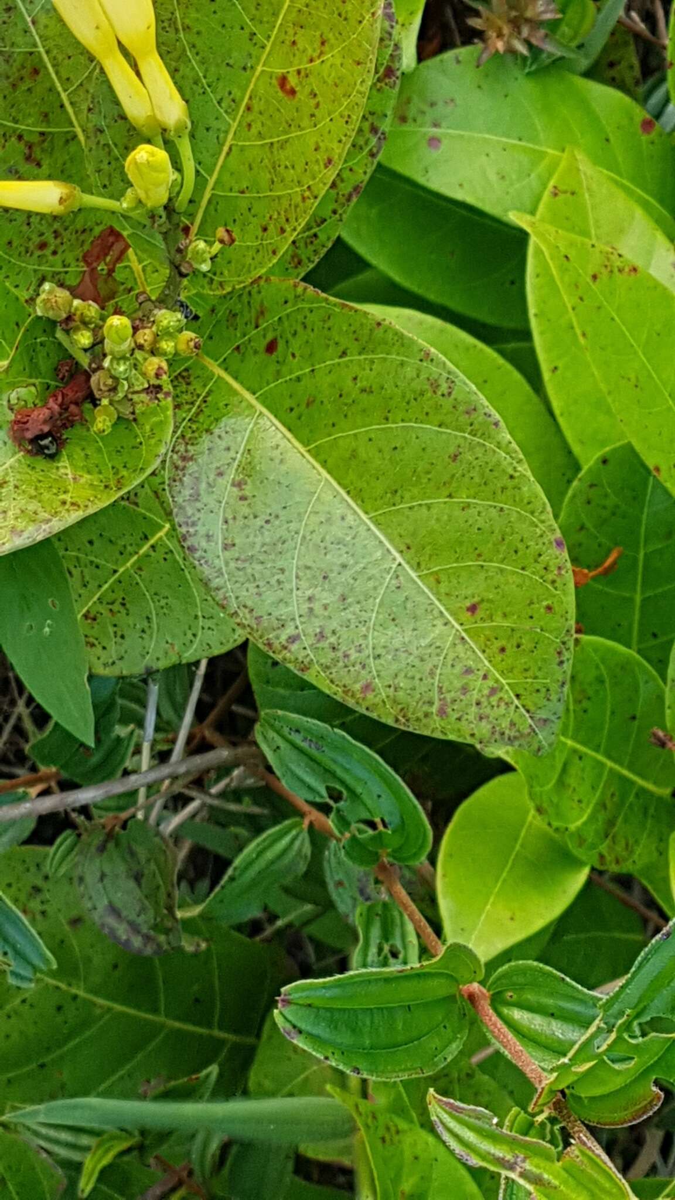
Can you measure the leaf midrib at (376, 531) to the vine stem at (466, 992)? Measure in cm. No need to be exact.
Approx. 11 centimeters.
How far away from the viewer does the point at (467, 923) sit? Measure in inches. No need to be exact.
Approx. 18 inches.
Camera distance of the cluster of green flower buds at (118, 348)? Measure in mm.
Approx. 342 millimeters.
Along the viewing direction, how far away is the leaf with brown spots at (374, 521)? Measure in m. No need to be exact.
Approx. 0.37 meters.
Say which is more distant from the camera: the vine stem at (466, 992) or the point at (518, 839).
The point at (518, 839).
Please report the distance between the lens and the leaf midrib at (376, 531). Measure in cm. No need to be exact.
Approx. 37 centimeters.
